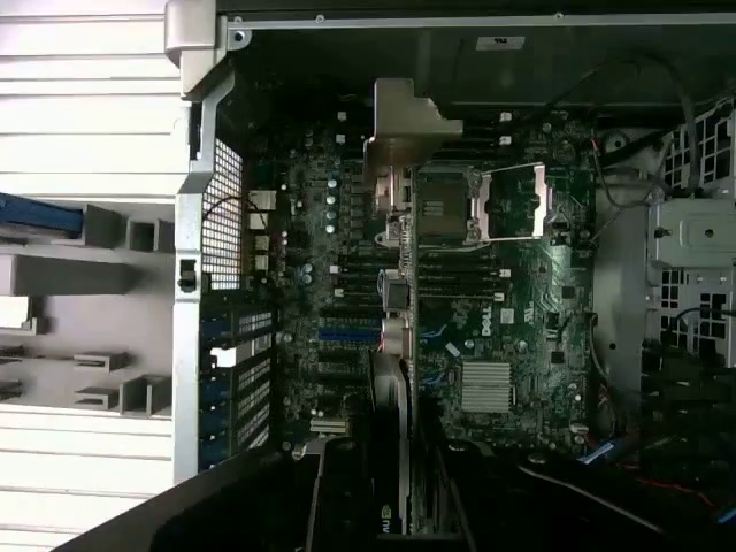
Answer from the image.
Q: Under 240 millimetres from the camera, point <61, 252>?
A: nope
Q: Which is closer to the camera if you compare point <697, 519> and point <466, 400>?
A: point <697, 519>
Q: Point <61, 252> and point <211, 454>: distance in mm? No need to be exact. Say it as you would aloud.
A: two hundred eighty-nine millimetres
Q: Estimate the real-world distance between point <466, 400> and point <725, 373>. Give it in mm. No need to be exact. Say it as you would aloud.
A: one hundred ninety-one millimetres
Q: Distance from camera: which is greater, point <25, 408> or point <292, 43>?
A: point <25, 408>
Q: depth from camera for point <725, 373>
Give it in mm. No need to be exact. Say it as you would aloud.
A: three hundred fifteen millimetres
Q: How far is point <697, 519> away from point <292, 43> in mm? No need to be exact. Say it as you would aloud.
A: three hundred eight millimetres
